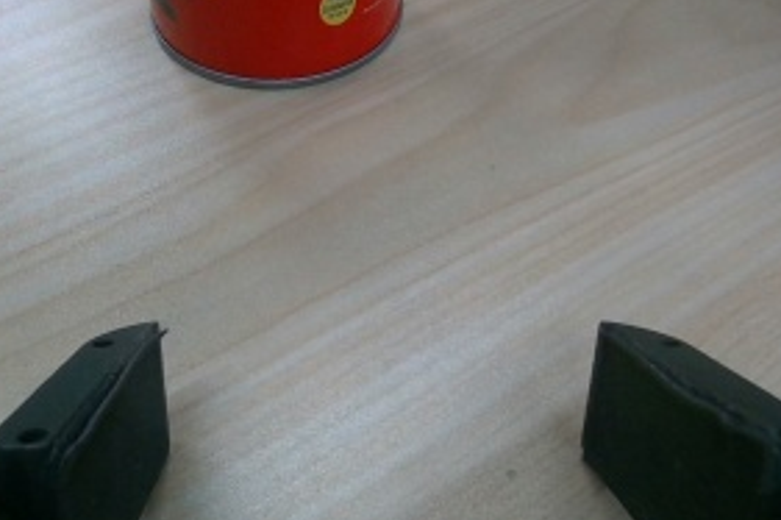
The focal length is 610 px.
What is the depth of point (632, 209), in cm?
13.6
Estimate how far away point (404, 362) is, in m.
0.116
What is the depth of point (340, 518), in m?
0.102
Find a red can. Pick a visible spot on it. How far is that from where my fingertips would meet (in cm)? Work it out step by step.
Where the fingertips would meet: at (379, 357), depth ≈ 11.4 cm
Red can: at (265, 34), depth ≈ 13.8 cm
Forward = object depth - fingertip depth = 13.8 - 11.4 = 2.4 cm
Right of the fingertips ≈ -2.4 cm
Down from the fingertips ≈ -7.2 cm
Total distance = sqrt(forward^2 + right^2 + down^2) = sqrt(2.4^2 + (-2.4)^2 + (-7.2)^2) = 8.0 cm
